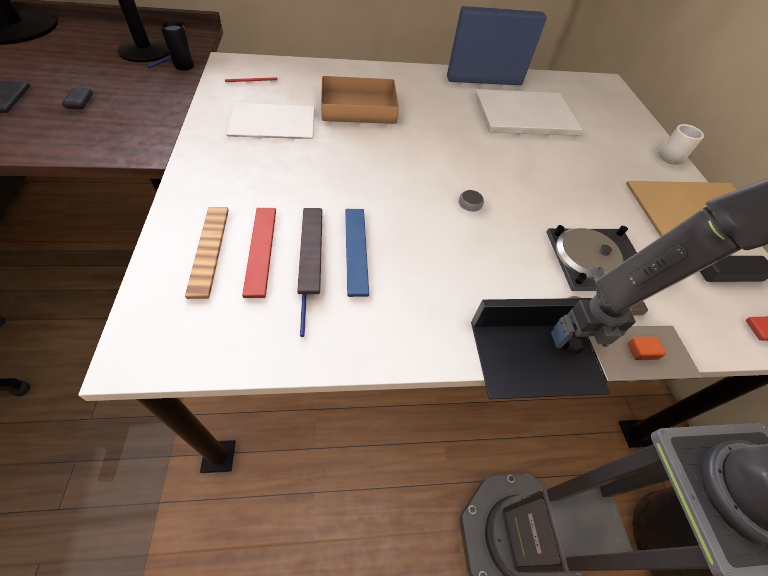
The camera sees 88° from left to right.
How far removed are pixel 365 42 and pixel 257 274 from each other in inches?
81.06

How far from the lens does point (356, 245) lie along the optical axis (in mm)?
981

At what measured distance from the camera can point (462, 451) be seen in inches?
56.81

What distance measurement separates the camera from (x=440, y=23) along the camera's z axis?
2.316 meters

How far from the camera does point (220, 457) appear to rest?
1304 mm

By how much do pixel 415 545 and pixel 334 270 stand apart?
942 mm

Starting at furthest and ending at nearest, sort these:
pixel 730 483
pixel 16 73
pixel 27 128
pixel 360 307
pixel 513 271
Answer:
pixel 16 73
pixel 27 128
pixel 513 271
pixel 360 307
pixel 730 483

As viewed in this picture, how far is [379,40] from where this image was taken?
236.6 centimetres

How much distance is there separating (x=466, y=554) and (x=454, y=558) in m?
0.043

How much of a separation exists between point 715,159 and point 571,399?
103.8cm

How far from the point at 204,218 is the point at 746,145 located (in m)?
1.741

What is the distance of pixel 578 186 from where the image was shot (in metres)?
1.215

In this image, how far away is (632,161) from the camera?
4.325ft

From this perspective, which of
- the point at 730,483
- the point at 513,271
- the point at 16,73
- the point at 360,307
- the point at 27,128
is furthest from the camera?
the point at 16,73

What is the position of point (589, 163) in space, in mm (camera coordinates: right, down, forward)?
(668, -405, 1291)

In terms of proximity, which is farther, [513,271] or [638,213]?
[638,213]

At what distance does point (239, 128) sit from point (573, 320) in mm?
1088

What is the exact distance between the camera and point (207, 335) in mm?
818

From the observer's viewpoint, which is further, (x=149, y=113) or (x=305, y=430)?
(x=305, y=430)

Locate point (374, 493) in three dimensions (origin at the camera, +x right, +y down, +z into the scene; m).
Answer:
(-0.032, 0.693, 1.338)

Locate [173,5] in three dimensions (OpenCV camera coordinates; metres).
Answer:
(-1.140, -1.530, 2.150)

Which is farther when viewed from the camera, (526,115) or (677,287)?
(526,115)

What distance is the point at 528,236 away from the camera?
106.8 centimetres
